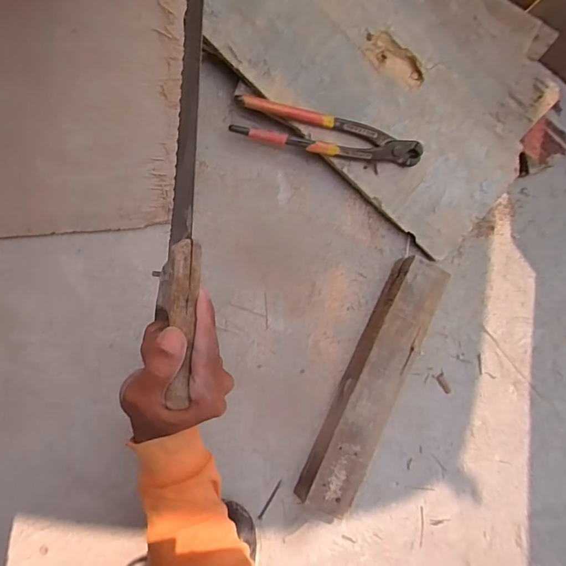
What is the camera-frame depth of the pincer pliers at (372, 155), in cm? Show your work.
Edges: (239, 103), (423, 152)
Actual span parallel to the image plane ≈ 21.6 cm
Apparent span = √((423 − 239)² + (152 − 103)²) = 190 px
Focal length ≈ 430 px
Distance from the camera = focal length × actual span / apparent span = 430 × 21.6 / 190 = 48.9 cm
